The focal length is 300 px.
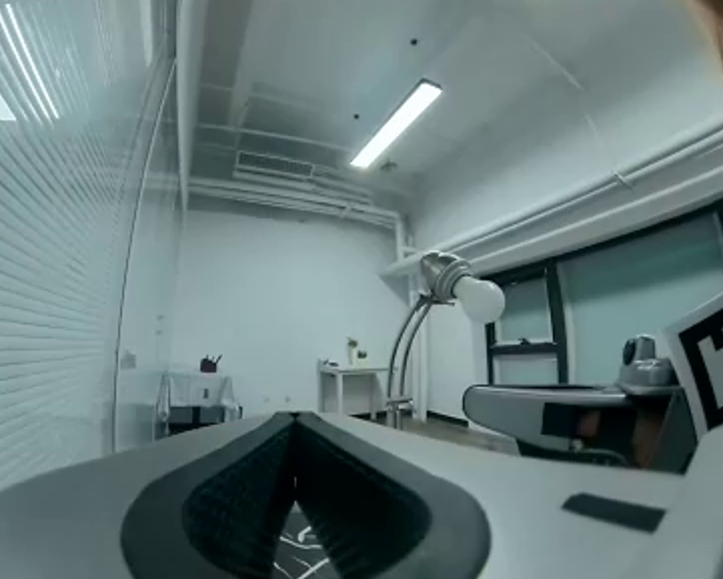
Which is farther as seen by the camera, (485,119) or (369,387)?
(369,387)

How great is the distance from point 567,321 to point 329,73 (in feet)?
10.986

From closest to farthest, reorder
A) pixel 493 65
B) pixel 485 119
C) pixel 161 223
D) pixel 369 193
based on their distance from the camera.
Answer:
pixel 161 223, pixel 493 65, pixel 485 119, pixel 369 193

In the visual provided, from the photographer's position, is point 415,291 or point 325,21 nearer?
point 325,21

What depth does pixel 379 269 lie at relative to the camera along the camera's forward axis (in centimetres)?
438.5

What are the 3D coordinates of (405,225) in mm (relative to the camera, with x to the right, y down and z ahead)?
(646, -912, 4346)

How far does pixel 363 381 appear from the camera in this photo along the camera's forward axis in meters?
4.007

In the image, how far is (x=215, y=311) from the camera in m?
3.134

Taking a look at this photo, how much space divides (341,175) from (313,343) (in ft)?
7.232

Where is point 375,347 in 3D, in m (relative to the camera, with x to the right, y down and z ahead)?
(0.201, 0.794, 4.172)

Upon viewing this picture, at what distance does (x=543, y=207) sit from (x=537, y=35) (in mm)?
1492

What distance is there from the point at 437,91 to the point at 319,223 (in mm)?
2362

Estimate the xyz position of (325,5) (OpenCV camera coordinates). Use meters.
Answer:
(-0.161, -2.138, 1.737)

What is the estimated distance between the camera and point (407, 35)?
2.086 metres

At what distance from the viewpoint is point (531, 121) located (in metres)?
2.789

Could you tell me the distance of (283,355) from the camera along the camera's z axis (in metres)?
3.508

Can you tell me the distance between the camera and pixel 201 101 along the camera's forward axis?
2.454m

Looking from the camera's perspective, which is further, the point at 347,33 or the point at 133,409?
the point at 347,33

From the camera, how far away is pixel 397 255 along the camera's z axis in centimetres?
414.2

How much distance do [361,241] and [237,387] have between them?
8.398 feet

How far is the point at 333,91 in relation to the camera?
263.1cm

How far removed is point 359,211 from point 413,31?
225.9 centimetres

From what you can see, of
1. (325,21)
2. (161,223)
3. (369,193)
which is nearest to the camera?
(161,223)
